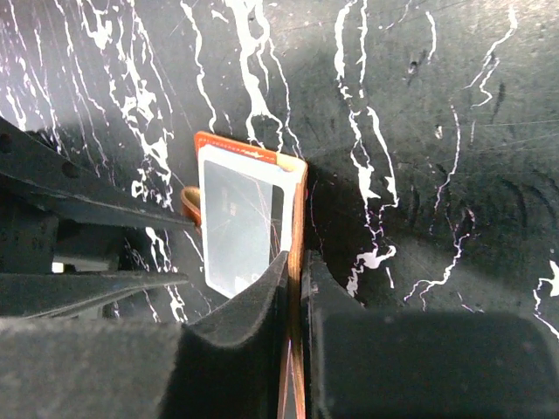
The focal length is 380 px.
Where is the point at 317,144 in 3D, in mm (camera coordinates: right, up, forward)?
(18, 31, 179)

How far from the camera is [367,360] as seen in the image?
0.031m

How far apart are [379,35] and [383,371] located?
0.142 meters

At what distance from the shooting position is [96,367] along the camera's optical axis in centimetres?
3.2

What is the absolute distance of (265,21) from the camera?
0.570 ft

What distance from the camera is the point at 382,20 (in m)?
0.140

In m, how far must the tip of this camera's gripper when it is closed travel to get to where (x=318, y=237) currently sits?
0.052

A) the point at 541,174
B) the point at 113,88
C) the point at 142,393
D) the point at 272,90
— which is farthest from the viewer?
the point at 113,88

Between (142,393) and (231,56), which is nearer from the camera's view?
(142,393)

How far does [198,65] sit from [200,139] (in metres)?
0.041

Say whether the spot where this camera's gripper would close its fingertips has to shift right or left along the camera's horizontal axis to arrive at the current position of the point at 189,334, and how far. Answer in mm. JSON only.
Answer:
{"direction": "left", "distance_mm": 17}

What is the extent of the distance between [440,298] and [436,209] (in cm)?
4.4

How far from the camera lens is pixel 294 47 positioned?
0.553 feet

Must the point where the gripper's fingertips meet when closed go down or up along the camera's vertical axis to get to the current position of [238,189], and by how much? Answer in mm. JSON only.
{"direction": "up", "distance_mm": 30}

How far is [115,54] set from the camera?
256mm

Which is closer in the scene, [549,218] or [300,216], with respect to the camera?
[549,218]

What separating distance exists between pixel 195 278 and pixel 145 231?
0.060 m

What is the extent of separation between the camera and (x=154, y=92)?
244 millimetres

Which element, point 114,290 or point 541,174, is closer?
point 541,174

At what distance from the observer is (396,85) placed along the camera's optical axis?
0.476 ft

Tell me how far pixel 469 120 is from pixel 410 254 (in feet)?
0.210

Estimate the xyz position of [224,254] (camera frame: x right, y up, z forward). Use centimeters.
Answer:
(-3.2, -2.7, 23.4)

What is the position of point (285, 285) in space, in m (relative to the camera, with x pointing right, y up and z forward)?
(0.002, -0.024, 0.117)

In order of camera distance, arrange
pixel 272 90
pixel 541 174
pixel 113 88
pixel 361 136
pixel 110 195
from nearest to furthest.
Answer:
pixel 541 174 → pixel 361 136 → pixel 272 90 → pixel 110 195 → pixel 113 88

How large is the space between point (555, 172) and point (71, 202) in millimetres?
214

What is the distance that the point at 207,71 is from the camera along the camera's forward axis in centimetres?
20.9

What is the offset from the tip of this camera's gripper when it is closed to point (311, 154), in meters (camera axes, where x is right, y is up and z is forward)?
(0.009, 0.046, 0.034)
